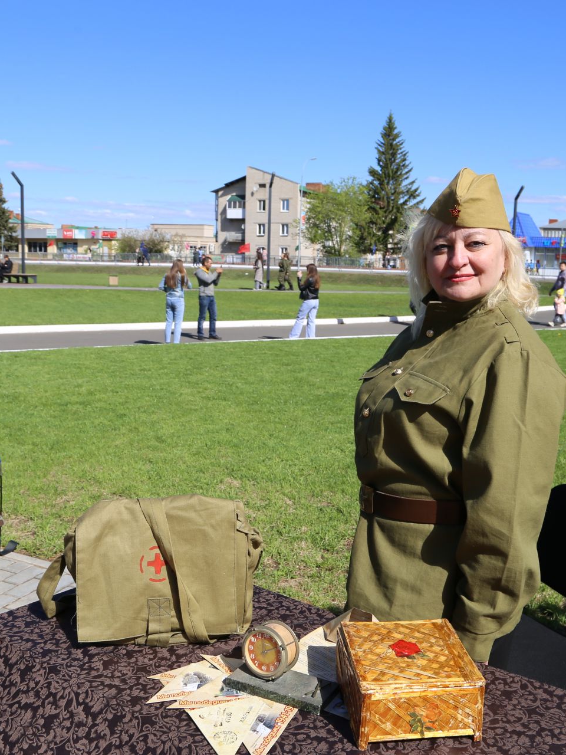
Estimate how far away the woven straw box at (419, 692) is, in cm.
160.6
